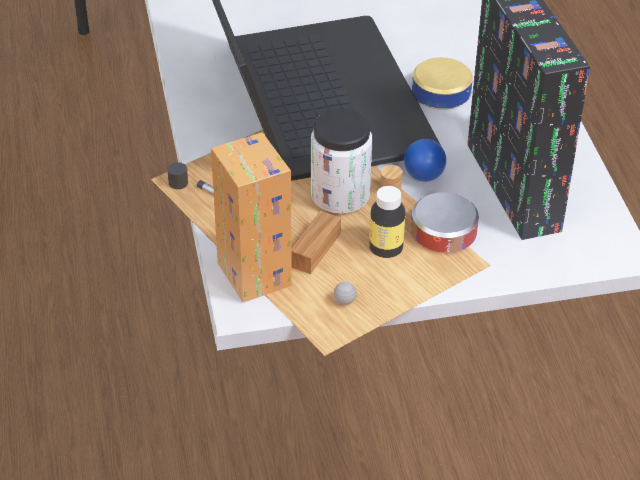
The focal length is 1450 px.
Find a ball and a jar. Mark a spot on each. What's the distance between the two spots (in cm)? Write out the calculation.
Ball: pixel (425, 160), depth ~ 189.7 cm
Jar: pixel (341, 161), depth ~ 181.9 cm
Gap in the image plane ~ 11.1 cm
Depth gap = 189.7 - 181.9 = 7.8 cm
Straight-line distance = sqrt(gap in the image plane**2 + depth gap**2) = sqrt(11.1**2 + 7.8**2) = 13.6 cm
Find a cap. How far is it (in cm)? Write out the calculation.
Position in the image: (177, 175)
Edge pixels: (177, 162), (177, 188)
Size in the image = 188 - 162 = 26 px
Physical size ~ 3.4 cm
Depth = focal length * physical size / size in the image = 1450 * 3.4 / 26 = 189.6 cm
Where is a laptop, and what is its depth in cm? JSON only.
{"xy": [326, 81], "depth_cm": 207.4}
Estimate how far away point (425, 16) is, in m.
2.216
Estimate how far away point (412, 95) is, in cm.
205.2
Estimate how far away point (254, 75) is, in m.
2.083
